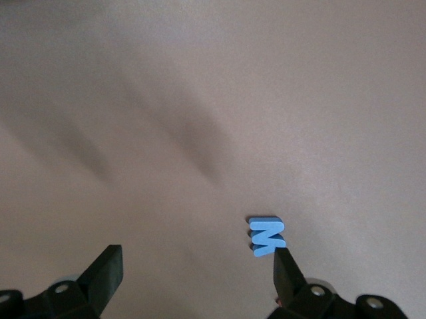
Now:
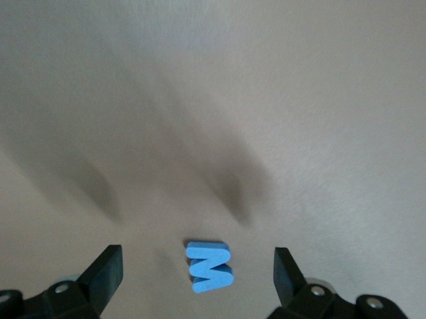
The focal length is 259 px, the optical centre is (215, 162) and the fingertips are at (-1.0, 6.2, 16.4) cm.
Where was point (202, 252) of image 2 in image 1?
[262, 225]
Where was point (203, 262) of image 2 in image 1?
[263, 232]
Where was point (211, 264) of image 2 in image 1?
[269, 234]
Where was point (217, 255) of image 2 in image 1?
[274, 226]
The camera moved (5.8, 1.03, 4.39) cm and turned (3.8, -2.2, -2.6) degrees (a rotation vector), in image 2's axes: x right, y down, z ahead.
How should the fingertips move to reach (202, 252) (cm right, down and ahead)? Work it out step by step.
Same point in image 1: (262, 225)
Lens distortion: small
Without the rotation = (262, 225) rotated by (-3.8, 2.2, 2.6) degrees = (270, 246)
Disparity in x = 270 - 202 = 68 px
Pixels from centre = 270 - 215 = 55 px
Depth = (focal length * move right - pixels from centre * move ahead) / disparity = (259 * 5.8 - 55 * 4.39) / 68 = (1502.2 - 241.45) / 68 = 1260.75 / 68 = 18.5 cm
Right of the camera = (x - centre x) * depth / focal length = (202 - 215) * 18.5 / 259 = -0.9 cm
Down from the camera = (y - centre y) * depth / focal length = (252 - 162) * 18.5 / 259 = 6.4 cm
From the fingertips = (right, down, depth) - fingertips = (-0.9, 6.4, 18.5) - (-1.0, 6.2, 16.4) = (0.1, 0.2, 2.1) cm
Between the fingers? no
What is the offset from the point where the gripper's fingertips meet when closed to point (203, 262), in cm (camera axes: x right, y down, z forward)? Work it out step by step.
Same point in image 1: (263, 232)
Lens distortion: small
Without the rotation = (263, 232) rotated by (-3.8, 2.2, 2.6) degrees = (271, 254)
Disparity in x = 271 - 203 = 68 px
Pixels from centre = 271 - 215 = 56 px
Depth = (focal length * move right - pixels from centre * move ahead) / disparity = (259 * 5.8 - 56 * 4.39) / 68 = (1502.2 - 245.84) / 68 = 1256.36 / 68 = 18.5 cm
Right of the camera = (x - centre x) * depth / focal length = (203 - 215) * 18.5 / 259 = -0.9 cm
Down from the camera = (y - centre y) * depth / focal length = (262 - 162) * 18.5 / 259 = 7.1 cm
From the fingertips = (right, down, depth) - fingertips = (-0.9, 7.1, 18.5) - (-1.0, 6.2, 16.4) = (0.1, 0.9, 2.1) cm
Between the fingers? no
